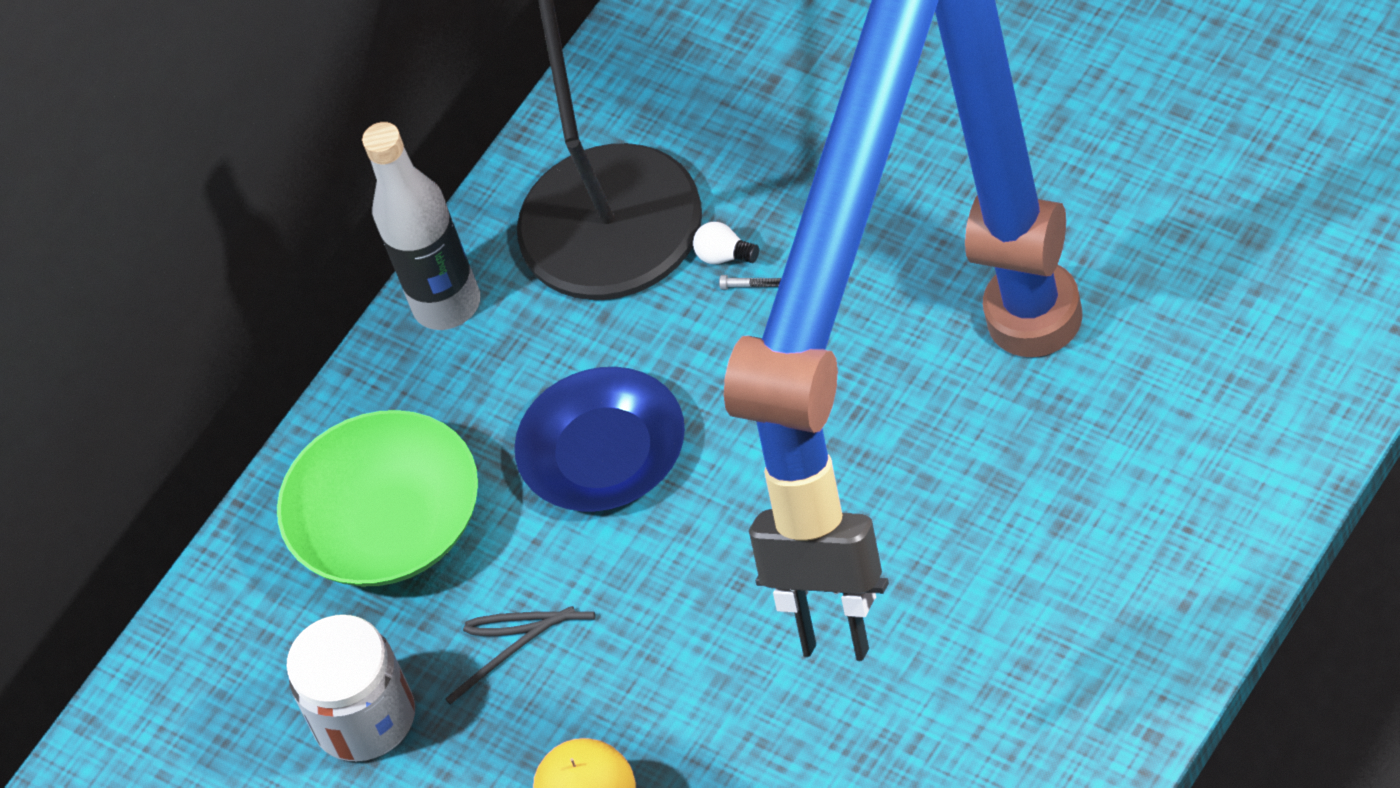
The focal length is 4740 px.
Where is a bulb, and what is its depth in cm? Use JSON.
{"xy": [722, 245], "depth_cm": 397.2}
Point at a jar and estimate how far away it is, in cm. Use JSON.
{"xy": [350, 688], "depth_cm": 370.9}
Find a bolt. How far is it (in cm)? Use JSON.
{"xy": [747, 282], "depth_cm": 397.0}
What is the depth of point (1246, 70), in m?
4.009
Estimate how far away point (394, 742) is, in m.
3.775
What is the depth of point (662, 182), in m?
4.036
